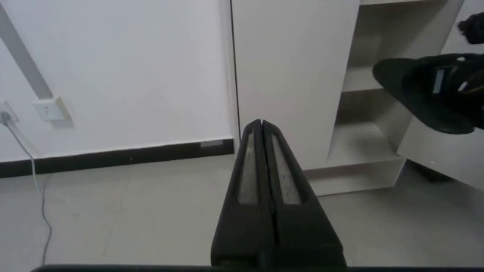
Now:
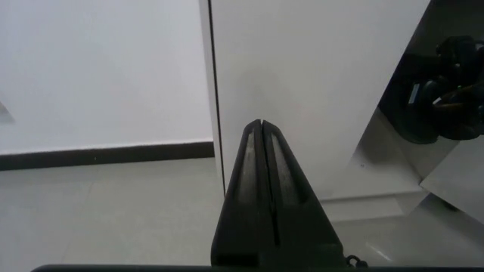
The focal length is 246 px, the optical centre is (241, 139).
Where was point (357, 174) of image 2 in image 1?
[345, 149]
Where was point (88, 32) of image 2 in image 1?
[138, 54]
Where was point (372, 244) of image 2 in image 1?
[366, 209]
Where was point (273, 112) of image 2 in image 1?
[275, 88]
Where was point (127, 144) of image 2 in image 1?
[159, 144]
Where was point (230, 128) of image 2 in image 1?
[247, 101]
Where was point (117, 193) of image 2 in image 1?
[152, 183]
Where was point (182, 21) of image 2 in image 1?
[205, 43]
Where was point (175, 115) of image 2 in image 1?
[198, 117]
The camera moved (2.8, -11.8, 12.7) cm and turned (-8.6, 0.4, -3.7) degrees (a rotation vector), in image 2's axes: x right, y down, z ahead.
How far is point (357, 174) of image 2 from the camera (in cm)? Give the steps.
Match in image 1: (345, 149)
Lens distortion: small
Without the rotation = (345, 149) rotated by (8.6, -0.4, 3.7) degrees = (344, 119)
Parallax in y = 119 − 174 = -55 px
Pixels from centre = 119 − 139 = -20 px
Depth = (focal length × move down − pixels from centre × move ahead) / parallax = (246 × (-11.8) − (-20) × 12.7) / (-55) = (-2902.8 − (-254)) / (-55) = -2648.8 / (-55) = 48.2 cm
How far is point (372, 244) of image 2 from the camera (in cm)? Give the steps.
Match in image 1: (366, 209)
Lens distortion: small
Without the rotation = (366, 209) rotated by (8.6, -0.4, 3.7) degrees = (356, 178)
Parallax in y = 178 − 244 = -66 px
Pixels from centre = 178 − 139 = 39 px
Depth = (focal length × move down − pixels from centre × move ahead) / parallax = (246 × (-11.8) − 39 × 12.7) / (-66) = (-2902.8 − 495.3) / (-66) = -3398.1 / (-66) = 51.5 cm
